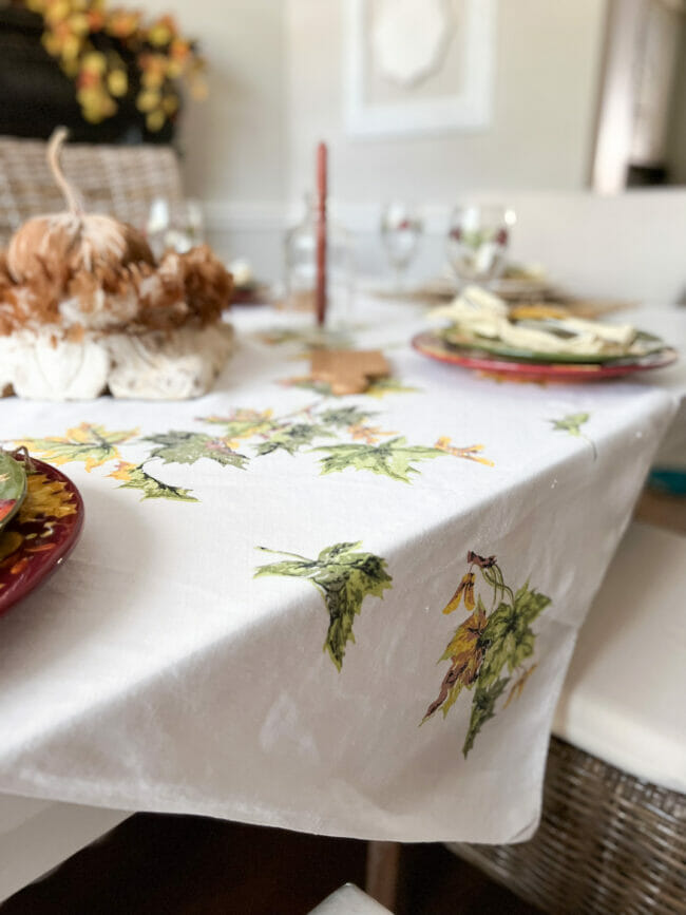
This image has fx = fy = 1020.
Query: I need the length of the folded napkin located at x=536, y=328.
[a] 0.27 metres
[b] 0.75 metres
[c] 0.45 metres
Result: [a]
Query: How long is the red dinner plate located at x=536, y=367 from one end to the other?
[a] 0.18 metres
[b] 0.28 metres
Result: [b]
Query: Figure out the length of the red taper candle located at x=321, y=233.
[a] 0.90 metres
[b] 0.47 metres
[c] 0.24 metres
Result: [c]
Query: Tell me how far into the scene the red dinner plate located at x=536, y=367 sits, measured from the camera.
[a] 1.68 metres
[b] 1.06 metres
[c] 0.42 metres
[d] 0.67 metres
Result: [b]
